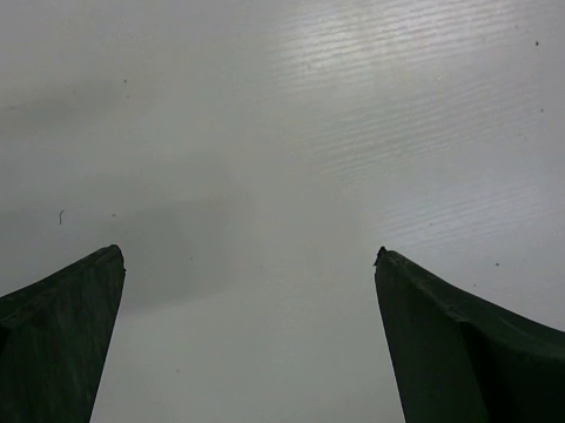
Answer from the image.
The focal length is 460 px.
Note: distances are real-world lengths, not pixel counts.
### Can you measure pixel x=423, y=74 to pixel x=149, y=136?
178 mm

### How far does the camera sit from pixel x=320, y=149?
299 mm

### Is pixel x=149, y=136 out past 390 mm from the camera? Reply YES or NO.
NO

